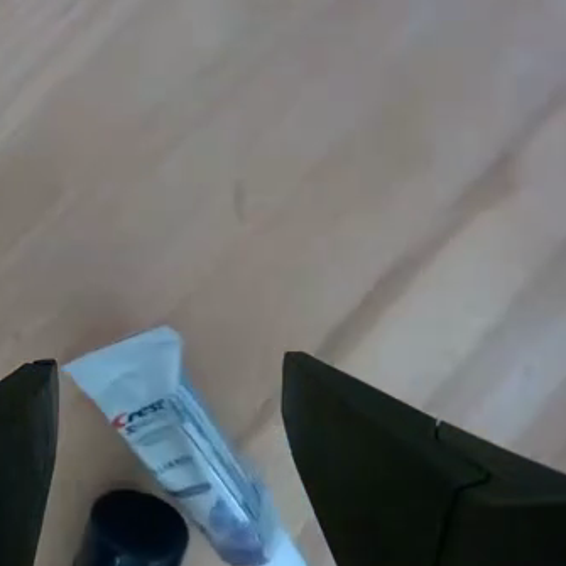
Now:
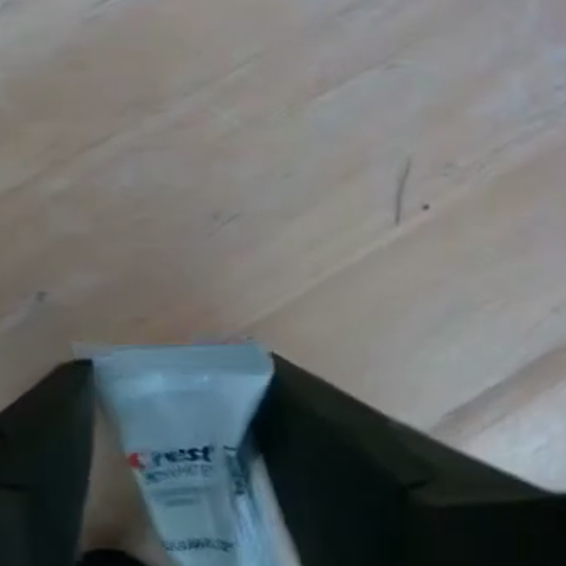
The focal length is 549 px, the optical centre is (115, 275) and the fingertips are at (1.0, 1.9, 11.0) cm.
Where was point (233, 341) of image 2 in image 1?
[153, 327]
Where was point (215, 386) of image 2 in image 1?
[150, 360]
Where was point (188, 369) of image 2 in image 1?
[129, 356]
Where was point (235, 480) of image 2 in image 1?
[181, 415]
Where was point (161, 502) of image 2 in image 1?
[141, 445]
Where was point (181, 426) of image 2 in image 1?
[139, 392]
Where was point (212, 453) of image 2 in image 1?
[163, 403]
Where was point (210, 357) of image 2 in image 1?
[140, 345]
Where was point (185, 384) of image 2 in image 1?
[130, 365]
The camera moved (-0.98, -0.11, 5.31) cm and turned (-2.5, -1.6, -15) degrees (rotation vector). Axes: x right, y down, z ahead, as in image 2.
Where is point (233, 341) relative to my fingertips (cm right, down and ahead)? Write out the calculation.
In image 1: (153, 327)
Lens distortion: small
Without the rotation = (153, 327) rotated by (2.5, 1.6, 15) degrees = (156, 313)
Parallax in x = 156 − 233 = -77 px
Pixels from centre = 156 − 115 = 41 px
Depth = (focal length × move right − pixels from centre × move ahead) / parallax = (549 × (-0.98) − 41 × 5.31) / (-77) = (-538.02 − 217.71) / (-77) = -755.73 / (-77) = 9.8 cm
Right of the camera = (x − centre x) × depth / focal length = (233 − 115) × 9.8 / 549 = 2.1 cm
Down from the camera = (y − centre y) × depth / focal length = (341 − 275) × 9.8 / 549 = 1.2 cm
Offset = (right, down, depth) − fingertips = (2.1, 1.2, 9.8) − (1.0, 1.9, 11.0) = (1.1, -0.7, -1.2) cm
Between the fingers? maybe
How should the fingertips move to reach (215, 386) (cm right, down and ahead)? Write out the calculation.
In image 1: (150, 360)
Lens distortion: small
Without the rotation = (150, 360) rotated by (2.5, 1.6, 15) degrees = (145, 344)
Parallax in x = 145 − 215 = -70 px
Pixels from centre = 145 − 115 = 30 px
Depth = (focal length × move right − pixels from centre × move ahead) / parallax = (549 × (-0.98) − 30 × 5.31) / (-70) = (-538.02 − 159.3) / (-70) = -697.32 / (-70) = 10.0 cm
Right of the camera = (x − centre x) × depth / focal length = (215 − 115) × 10.0 / 549 = 1.8 cm
Down from the camera = (y − centre y) × depth / focal length = (386 − 275) × 10.0 / 549 = 2.0 cm
Offset = (right, down, depth) − fingertips = (1.8, 2.0, 10.0) − (1.0, 1.9, 11.0) = (0.8, 0.1, -1.0) cm
Between the fingers? yes
